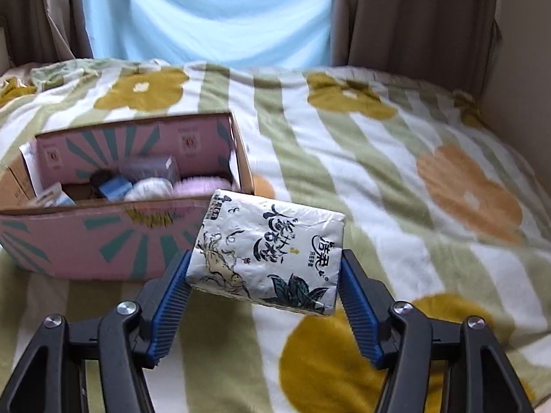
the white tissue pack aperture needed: 6.0 centimetres
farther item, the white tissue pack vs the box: the box
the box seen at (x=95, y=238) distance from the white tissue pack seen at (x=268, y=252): 19.1 centimetres
